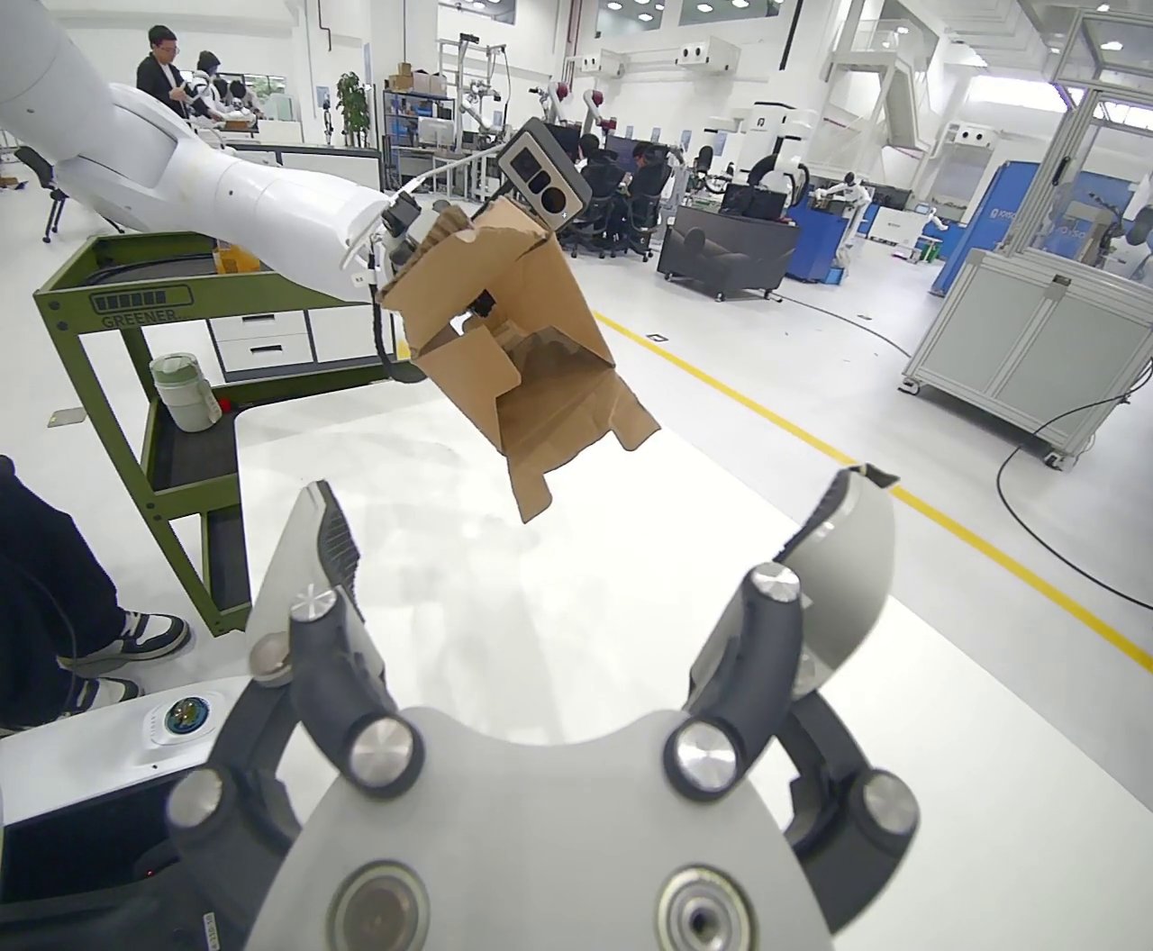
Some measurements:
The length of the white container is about 0.148 meters.
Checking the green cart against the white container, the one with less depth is the green cart.
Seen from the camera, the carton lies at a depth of 0.250 meters.
